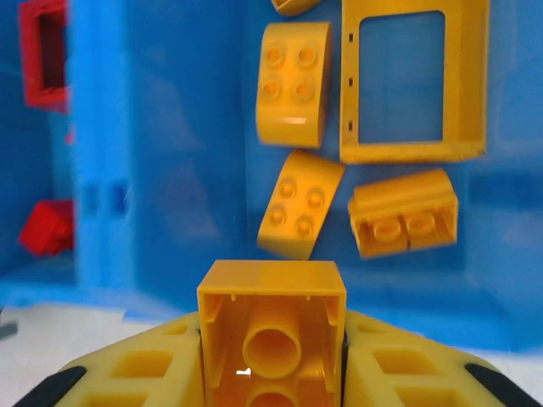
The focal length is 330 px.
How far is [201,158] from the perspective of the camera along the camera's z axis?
0.491 feet

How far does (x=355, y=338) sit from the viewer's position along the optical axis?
0.073 metres

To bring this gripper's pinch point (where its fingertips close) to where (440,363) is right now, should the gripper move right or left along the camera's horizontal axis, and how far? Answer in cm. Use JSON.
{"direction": "right", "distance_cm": 3.2}

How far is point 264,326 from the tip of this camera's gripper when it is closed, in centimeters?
1.8

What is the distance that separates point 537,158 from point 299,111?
9.7 centimetres

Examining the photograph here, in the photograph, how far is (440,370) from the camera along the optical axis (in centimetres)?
6.2

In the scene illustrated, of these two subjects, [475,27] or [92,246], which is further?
[475,27]

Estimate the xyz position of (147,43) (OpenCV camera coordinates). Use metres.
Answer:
(-0.041, -0.055, 0.114)

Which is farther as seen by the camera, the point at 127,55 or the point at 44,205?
the point at 44,205

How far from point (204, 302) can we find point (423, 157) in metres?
0.124

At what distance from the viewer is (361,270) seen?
0.633 feet

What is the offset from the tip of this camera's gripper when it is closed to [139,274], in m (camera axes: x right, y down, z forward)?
(-0.044, -0.012, 0.017)

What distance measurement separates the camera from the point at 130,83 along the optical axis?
0.106m

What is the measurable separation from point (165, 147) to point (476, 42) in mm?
155

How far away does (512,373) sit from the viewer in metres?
0.181

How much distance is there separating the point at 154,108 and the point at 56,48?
15.8 cm

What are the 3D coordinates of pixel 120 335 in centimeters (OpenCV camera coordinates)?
(-10.9, 9.7, 24.5)

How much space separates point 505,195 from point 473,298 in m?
0.049

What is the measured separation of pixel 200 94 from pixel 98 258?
83mm

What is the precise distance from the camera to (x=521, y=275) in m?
0.130

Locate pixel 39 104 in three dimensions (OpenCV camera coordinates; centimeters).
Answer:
(-14.7, -6.4, 21.2)

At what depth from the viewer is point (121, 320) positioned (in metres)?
0.244

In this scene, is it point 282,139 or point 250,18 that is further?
point 250,18

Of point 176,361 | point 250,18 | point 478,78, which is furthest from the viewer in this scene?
point 250,18

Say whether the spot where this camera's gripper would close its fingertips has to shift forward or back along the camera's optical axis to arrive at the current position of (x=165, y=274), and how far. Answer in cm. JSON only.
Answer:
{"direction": "forward", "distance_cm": 3.1}

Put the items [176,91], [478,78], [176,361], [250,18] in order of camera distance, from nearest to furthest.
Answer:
[176,361]
[176,91]
[478,78]
[250,18]

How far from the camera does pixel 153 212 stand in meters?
0.116
